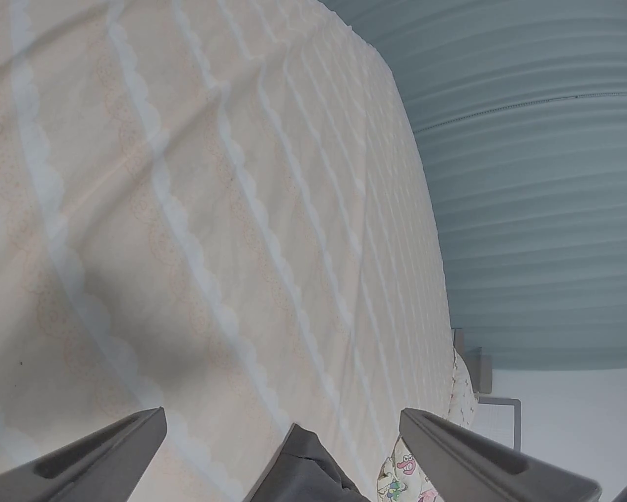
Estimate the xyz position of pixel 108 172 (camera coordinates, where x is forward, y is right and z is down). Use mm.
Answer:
(118, -116, -50)

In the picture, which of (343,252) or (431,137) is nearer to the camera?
(343,252)

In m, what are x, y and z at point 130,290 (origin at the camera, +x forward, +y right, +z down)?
(0.121, -0.103, 0.020)

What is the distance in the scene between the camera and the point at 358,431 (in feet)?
1.047

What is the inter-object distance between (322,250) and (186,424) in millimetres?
218

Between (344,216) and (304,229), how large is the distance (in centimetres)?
9.7

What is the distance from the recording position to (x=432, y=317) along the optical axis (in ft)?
2.799

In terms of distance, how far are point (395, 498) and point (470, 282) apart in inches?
56.60

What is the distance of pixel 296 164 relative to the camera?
27.7cm

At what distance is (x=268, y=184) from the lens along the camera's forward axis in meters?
0.234

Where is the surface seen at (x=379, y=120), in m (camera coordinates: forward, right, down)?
(0.611, 0.167, -0.324)

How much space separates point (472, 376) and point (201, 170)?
202.2cm

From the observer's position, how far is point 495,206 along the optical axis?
127.4 cm

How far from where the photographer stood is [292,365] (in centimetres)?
22.3

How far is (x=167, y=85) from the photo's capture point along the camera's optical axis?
157 millimetres

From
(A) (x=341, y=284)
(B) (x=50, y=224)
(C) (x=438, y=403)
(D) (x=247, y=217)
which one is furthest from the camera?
(C) (x=438, y=403)

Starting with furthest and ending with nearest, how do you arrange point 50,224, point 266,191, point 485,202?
point 485,202
point 266,191
point 50,224

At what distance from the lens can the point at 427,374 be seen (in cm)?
71.9

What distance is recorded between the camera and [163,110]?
15.3cm

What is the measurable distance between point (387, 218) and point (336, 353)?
0.315 meters

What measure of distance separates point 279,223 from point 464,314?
1806 mm

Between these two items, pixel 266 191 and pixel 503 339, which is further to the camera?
pixel 503 339

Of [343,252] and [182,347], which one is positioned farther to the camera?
[343,252]
